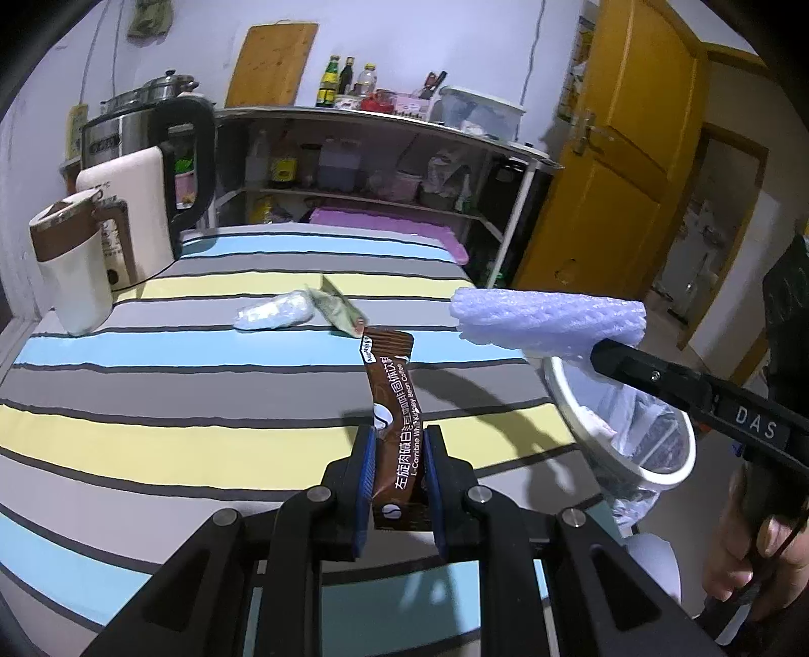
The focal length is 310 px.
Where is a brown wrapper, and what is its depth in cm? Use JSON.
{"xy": [400, 496], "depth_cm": 9.9}
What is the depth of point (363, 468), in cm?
9.2
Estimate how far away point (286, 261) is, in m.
0.355
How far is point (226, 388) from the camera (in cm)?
20.4
